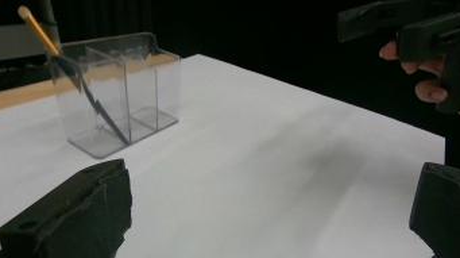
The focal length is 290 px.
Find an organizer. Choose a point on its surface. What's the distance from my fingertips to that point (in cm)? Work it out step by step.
Where the fingertips would meet: at (267, 181), depth ≈ 11.4 cm
Organizer: at (116, 76), depth ≈ 28.2 cm
Ahead = object depth - fingertip depth = 28.2 - 11.4 = 16.8 cm
Right of the fingertips ≈ -13.2 cm
Down from the fingertips ≈ -9.1 cm
Distance = √(ahead² + right² + down²) = √(16.8² + (-13.2)² + (-9.1)²) = 23.2 cm
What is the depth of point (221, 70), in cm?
58.6
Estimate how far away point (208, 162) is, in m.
0.33
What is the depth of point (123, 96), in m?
0.30
